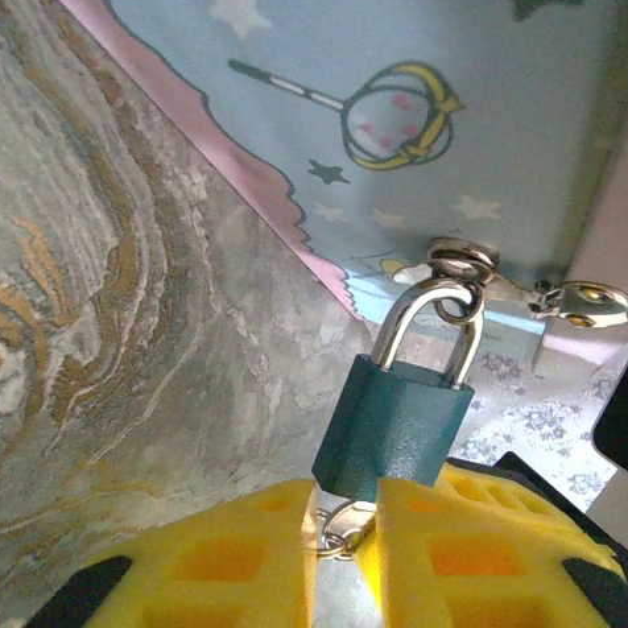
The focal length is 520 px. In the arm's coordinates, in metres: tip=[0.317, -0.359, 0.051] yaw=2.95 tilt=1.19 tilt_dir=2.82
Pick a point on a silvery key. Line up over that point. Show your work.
Silvery key: at (335, 533)
Where the gripper would land: (189, 452)
Gap right in the picture ≈ 0.000 m
Gap up in the picture ≈ -0.008 m
Picture right, in the arm's axes = (cos(yaw), sin(yaw)) = (cos(2.95), sin(2.95)) = (-0.982, 0.190)
Picture up, in the arm's axes = (-sin(yaw), cos(yaw)) = (-0.190, -0.982)
Move = gap right * picture right + gap up * picture up = 0.000 * (-0.982, 0.190) + (-0.008) * (-0.190, -0.982) = (0.002, 0.008) m
Target = tip + move = (0.317, -0.359) + (0.002, 0.008) = (0.319, -0.351) m
Distance to move = sqrt(0.002^2 + 0.008^2) = 0.008 m
Lined up before moving (within 0.02 m)? 0.008 < 0.02, so yes
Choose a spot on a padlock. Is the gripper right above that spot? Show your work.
Padlock: at (395, 422)
Where the gripper would land: (189, 452)
Gap right in the picture ≈ 0.008 m
Gap up in the picture ≈ 0.015 m
Picture right, in the arm's axes = (cos(yaw), sin(yaw)) = (cos(2.95), sin(2.95)) = (-0.982, 0.190)
Picture up, in the arm's axes = (-sin(yaw), cos(yaw)) = (-0.190, -0.982)
Move = gap right * picture right + gap up * picture up = 0.008 * (-0.982, 0.190) + 0.015 * (-0.190, -0.982) = (-0.011, -0.013) m
Target = tip + move = (0.317, -0.359) + (-0.011, -0.013) = (0.306, -0.372) m
Distance to move = sqrt((-0.011)^2 + (-0.013)^2) = 0.017 m
Lined up (within 0.02 m)? 0.017 < 0.02, so yes
